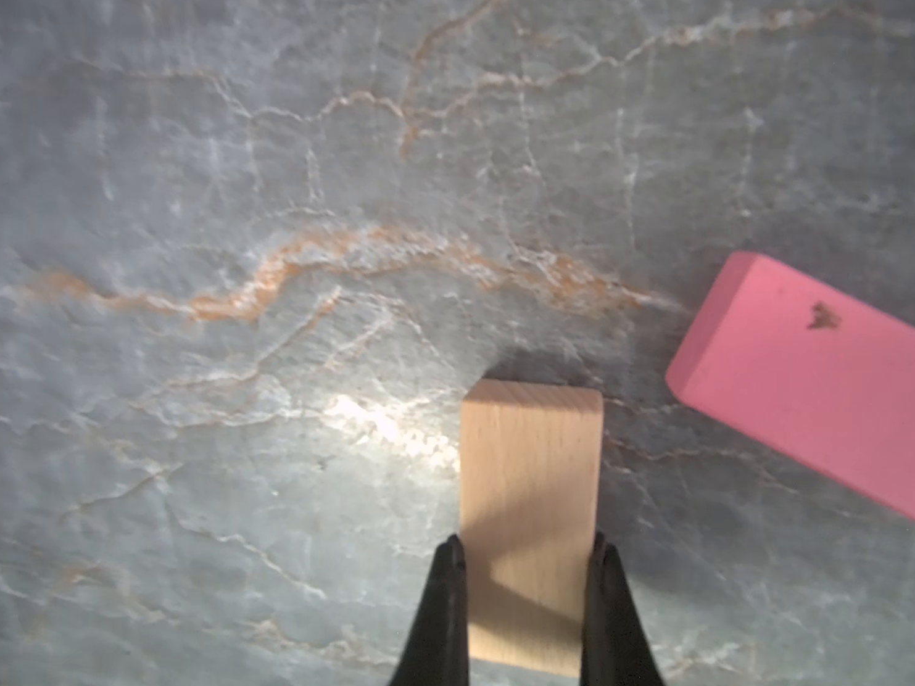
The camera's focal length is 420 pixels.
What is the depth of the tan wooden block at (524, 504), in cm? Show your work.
Actual size ≈ 5.9 cm
Opposite edges: (513, 664), (534, 384)
Apparent size = sqrt((534 - 513)^2 + (664 - 384)^2) = 281 px
Depth = focal length * actual size / apparent size = 420 * 5.9 / 281 = 8.8 cm
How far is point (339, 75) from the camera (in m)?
0.090
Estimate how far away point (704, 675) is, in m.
0.104
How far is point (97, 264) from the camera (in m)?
0.107
